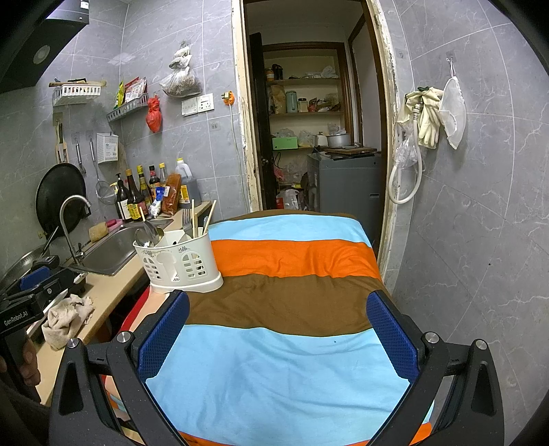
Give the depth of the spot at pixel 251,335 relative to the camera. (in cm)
31.4
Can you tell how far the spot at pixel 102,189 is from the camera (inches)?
31.8
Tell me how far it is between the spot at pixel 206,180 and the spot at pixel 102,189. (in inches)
23.2
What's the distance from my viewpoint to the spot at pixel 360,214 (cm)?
140.6
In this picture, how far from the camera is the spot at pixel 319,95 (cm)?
189.5
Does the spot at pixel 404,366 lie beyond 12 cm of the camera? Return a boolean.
false
